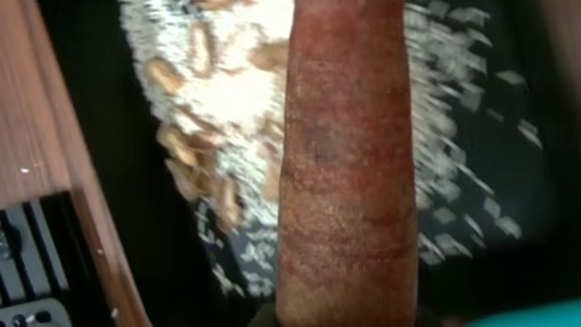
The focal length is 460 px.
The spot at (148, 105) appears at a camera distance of 9 inches.
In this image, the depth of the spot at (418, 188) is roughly 8 inches.
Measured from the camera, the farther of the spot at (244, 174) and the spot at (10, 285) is the spot at (10, 285).
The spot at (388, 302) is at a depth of 3 inches.
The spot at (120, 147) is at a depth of 10 inches.
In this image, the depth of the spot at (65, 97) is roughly 10 inches.
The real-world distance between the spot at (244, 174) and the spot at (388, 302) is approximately 6 inches.
